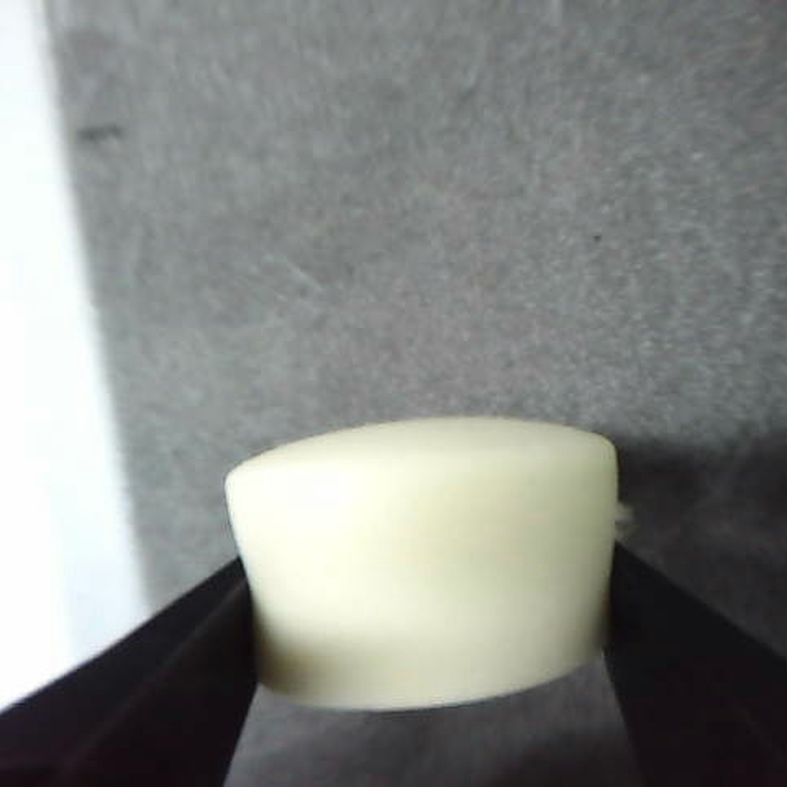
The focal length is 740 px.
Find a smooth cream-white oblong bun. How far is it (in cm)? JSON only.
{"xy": [427, 558], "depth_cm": 9.2}
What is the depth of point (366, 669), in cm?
9.3
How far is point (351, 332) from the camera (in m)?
0.14
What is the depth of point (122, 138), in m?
0.15
